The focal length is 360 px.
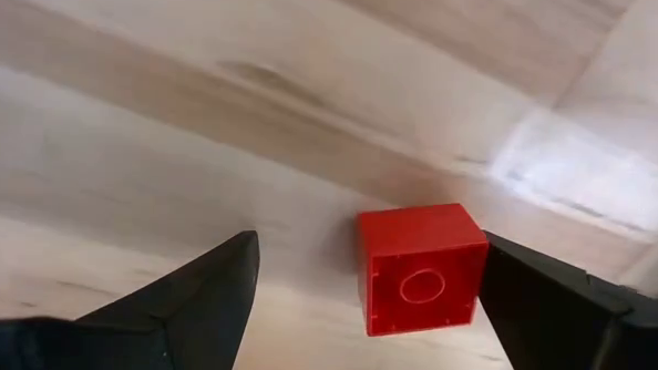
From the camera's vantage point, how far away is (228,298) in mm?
83

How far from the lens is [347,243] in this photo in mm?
119

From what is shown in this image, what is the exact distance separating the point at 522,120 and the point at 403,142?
1.40 inches

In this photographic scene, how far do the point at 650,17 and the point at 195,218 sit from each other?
0.450ft

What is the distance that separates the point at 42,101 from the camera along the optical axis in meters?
0.087

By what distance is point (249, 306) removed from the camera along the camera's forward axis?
0.098 metres

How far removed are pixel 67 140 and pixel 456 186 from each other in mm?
110

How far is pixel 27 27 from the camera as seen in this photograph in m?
0.080

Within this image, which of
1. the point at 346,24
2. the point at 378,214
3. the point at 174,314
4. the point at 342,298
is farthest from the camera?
the point at 342,298

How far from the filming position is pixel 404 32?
3.48 inches

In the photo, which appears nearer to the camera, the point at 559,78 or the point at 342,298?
the point at 559,78

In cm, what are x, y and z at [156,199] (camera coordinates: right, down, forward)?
(-5.0, 0.4, 10.4)

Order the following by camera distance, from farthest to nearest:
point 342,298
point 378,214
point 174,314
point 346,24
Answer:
1. point 342,298
2. point 378,214
3. point 346,24
4. point 174,314

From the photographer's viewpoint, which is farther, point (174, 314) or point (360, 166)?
point (360, 166)

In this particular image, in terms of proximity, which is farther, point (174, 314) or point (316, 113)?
point (316, 113)

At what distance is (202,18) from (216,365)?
3.06 inches

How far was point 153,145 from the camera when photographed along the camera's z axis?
9.6 cm

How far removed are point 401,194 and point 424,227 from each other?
0.014 metres

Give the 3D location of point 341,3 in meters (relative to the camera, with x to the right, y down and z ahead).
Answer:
(0.003, -0.043, 0.084)

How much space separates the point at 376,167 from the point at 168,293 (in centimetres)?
6.4

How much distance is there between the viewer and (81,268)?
0.369ft

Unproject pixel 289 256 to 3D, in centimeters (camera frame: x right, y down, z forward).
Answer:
(-1.3, 2.4, 11.9)

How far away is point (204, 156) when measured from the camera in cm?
9.9
